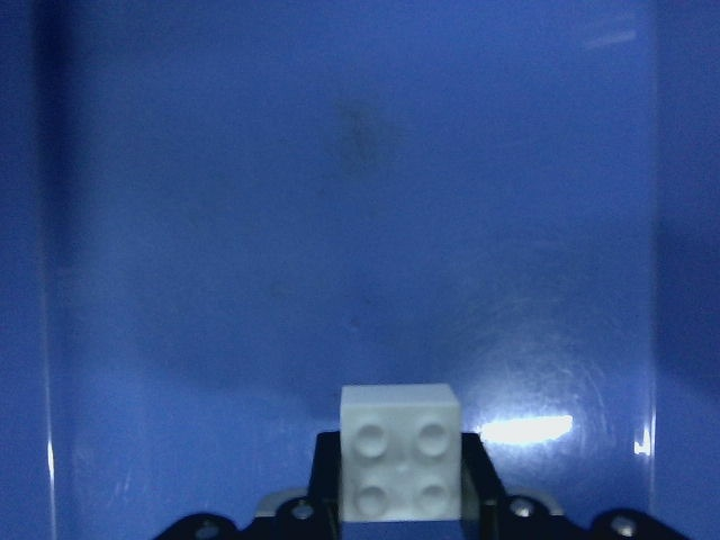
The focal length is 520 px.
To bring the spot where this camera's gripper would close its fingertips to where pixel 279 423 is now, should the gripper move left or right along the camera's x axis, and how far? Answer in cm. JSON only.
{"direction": "left", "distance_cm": 4.0}

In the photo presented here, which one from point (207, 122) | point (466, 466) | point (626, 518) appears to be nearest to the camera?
point (626, 518)

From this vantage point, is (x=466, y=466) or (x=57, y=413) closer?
(x=466, y=466)

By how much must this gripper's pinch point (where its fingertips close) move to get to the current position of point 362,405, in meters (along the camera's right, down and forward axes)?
(-0.012, -0.022, -0.022)

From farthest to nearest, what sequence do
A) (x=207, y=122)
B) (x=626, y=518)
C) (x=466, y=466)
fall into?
1. (x=207, y=122)
2. (x=466, y=466)
3. (x=626, y=518)

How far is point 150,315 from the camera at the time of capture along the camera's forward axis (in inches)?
6.61

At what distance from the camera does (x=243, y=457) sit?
17.2cm

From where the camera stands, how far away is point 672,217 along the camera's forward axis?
173 mm

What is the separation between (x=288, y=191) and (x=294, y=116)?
0.079ft

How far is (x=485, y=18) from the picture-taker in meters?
0.167

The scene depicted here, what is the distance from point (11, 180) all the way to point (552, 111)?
17.2cm

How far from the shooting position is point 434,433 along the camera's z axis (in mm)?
138

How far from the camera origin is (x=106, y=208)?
166 millimetres

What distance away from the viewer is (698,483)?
17.4 cm

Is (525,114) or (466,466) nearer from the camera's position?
(466,466)

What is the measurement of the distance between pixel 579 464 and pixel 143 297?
15.5 cm

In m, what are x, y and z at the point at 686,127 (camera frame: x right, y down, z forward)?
(0.106, -0.047, 0.171)

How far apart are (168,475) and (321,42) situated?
5.87 inches

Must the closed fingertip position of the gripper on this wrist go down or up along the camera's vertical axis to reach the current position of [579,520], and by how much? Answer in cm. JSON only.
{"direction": "down", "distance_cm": 2.7}

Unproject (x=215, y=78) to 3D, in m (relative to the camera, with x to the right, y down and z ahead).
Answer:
(-0.047, -0.061, 0.165)

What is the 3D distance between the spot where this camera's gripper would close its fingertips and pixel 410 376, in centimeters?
2.6

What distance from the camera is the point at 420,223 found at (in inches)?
6.67

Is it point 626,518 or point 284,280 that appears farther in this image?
point 284,280

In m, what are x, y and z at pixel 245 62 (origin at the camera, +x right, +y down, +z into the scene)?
(-0.038, -0.066, 0.165)

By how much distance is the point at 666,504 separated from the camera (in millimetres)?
178

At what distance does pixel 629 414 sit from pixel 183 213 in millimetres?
163

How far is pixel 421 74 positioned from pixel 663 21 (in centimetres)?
8.2
